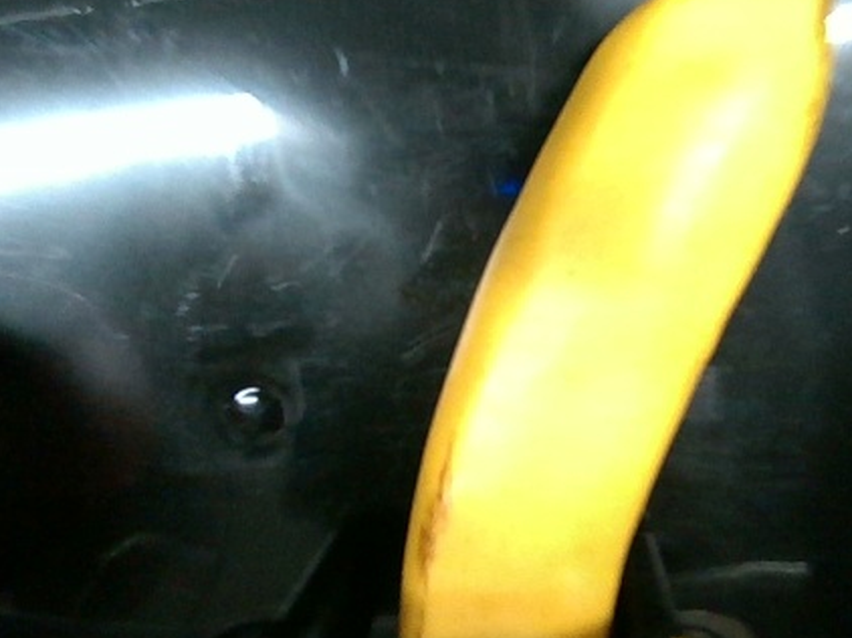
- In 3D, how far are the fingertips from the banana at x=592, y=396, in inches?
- About 2.8in straight-line.
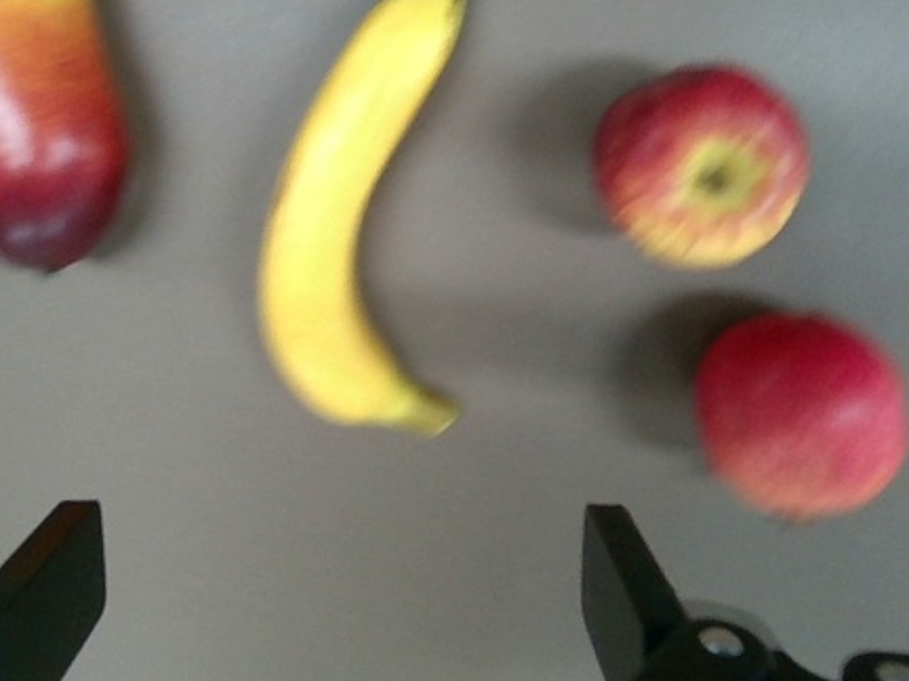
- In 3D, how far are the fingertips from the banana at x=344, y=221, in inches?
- About 6.5in straight-line.
